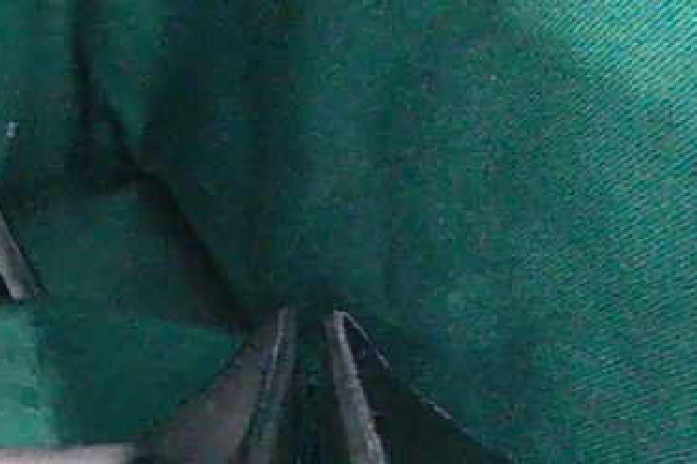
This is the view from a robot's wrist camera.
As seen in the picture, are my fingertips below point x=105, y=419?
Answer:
No.
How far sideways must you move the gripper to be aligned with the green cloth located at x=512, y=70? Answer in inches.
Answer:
Right: 1.3 inches.
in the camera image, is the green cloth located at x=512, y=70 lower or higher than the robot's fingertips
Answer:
Higher.
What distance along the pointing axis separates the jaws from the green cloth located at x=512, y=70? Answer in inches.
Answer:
0.6 inches.
